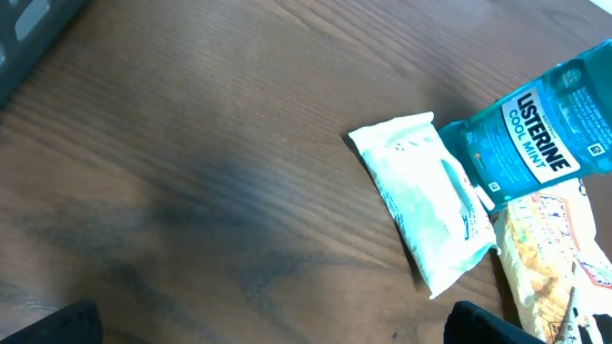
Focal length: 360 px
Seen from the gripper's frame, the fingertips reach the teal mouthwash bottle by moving 171mm right, 6mm up and 145mm forward.
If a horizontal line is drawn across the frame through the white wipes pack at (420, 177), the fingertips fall below it.
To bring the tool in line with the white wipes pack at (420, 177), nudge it right.
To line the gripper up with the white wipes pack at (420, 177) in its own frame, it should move 101mm right and 24mm down.
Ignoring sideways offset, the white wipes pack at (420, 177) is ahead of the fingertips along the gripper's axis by 151mm.
